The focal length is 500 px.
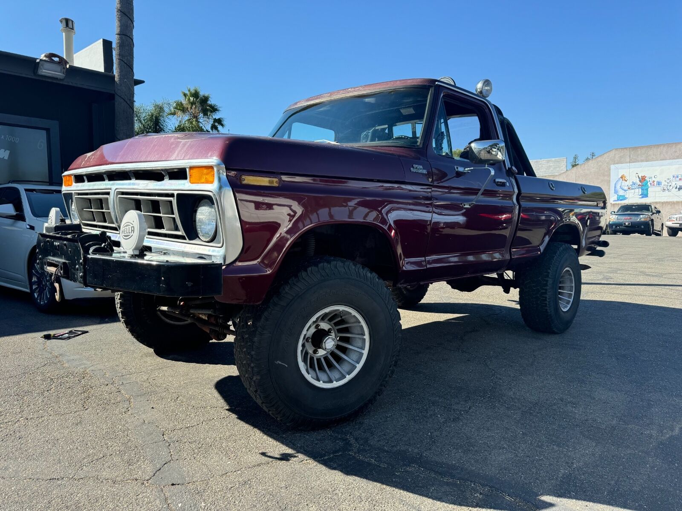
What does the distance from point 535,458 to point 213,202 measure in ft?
6.77

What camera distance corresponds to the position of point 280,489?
2.22 m

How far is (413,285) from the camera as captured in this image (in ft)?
11.9

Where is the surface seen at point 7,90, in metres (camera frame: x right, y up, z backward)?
(-7.13, 3.53, -10.72)

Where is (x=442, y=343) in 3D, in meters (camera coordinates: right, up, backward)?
(0.96, -0.83, -4.74)

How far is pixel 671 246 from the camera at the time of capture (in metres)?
16.4

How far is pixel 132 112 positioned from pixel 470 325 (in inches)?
310

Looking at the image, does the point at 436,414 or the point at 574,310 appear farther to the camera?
the point at 574,310

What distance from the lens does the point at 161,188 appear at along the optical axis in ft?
8.46

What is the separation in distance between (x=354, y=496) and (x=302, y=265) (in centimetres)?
117

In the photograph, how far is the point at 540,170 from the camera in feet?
147

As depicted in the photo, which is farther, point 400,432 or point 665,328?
point 665,328

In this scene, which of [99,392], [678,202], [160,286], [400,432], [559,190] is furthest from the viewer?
[678,202]

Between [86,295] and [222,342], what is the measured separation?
1834 millimetres

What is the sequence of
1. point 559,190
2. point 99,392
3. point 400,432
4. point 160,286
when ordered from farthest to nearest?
point 559,190, point 99,392, point 400,432, point 160,286

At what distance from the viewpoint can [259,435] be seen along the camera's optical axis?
9.00 ft

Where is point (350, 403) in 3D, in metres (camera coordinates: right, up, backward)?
(0.05, -0.85, -2.86)

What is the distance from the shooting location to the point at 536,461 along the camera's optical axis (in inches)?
99.1

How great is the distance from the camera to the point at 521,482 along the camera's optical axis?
2326mm

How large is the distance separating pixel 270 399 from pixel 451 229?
1.83 meters

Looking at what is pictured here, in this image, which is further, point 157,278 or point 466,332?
point 466,332

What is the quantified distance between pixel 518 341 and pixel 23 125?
11.3 meters

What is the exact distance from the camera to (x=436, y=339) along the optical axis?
16.1ft
